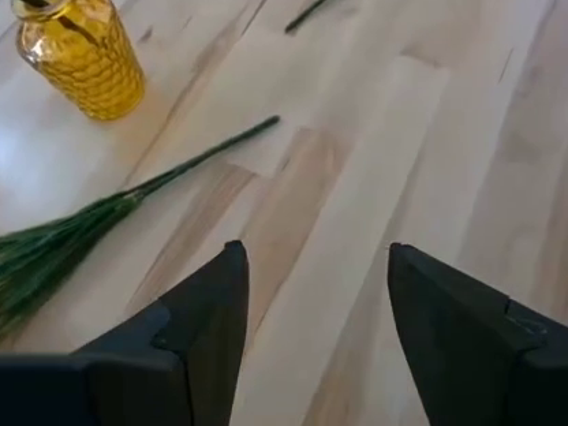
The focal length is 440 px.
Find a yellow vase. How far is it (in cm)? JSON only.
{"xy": [74, 43], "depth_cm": 29.7}
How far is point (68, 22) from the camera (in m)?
0.290
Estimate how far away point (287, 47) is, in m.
0.371
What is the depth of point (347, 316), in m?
0.267
